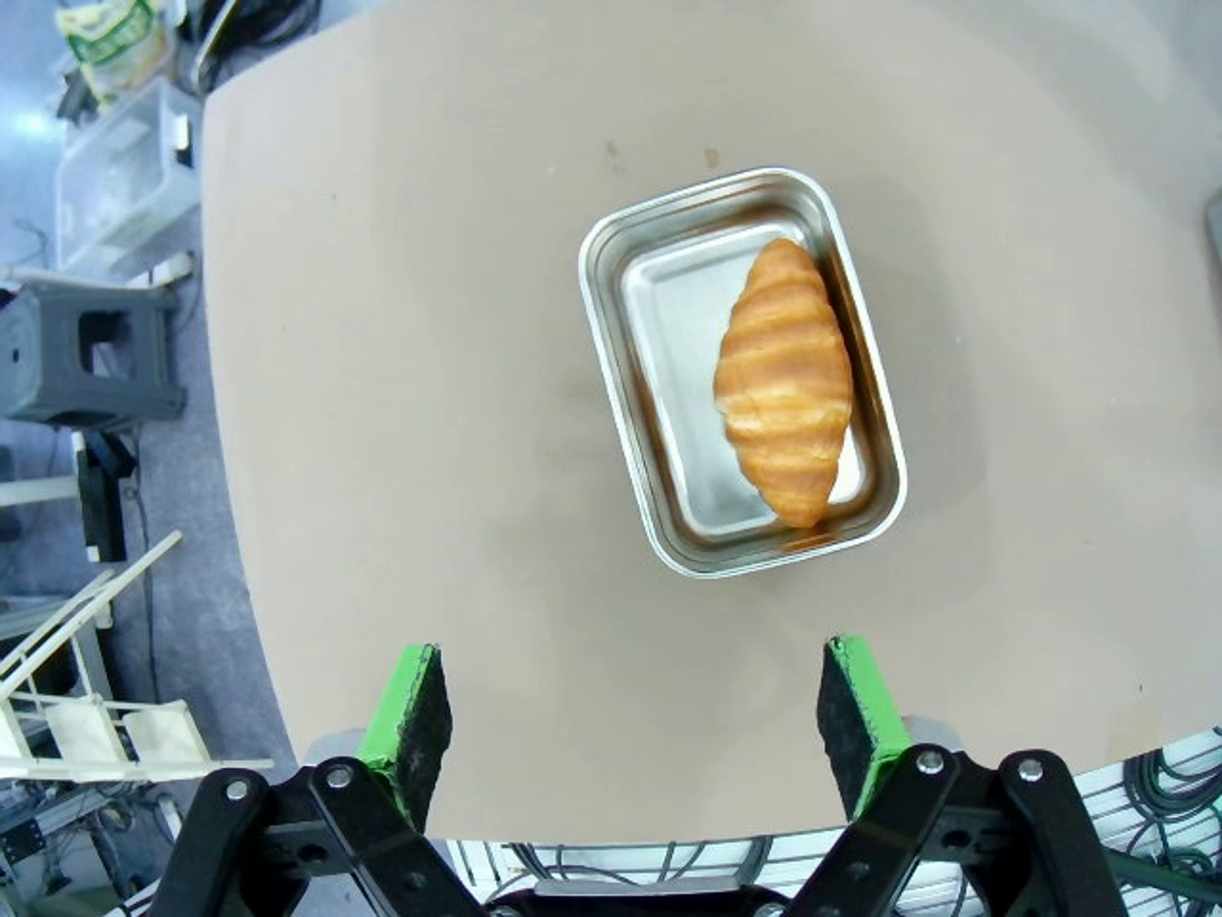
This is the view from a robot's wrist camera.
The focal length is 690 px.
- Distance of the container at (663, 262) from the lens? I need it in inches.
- Looks like 14.6 in.
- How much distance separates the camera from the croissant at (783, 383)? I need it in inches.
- The depth is 12.7 in.
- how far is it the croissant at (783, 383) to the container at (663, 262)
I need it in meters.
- They're about 0.103 m apart.
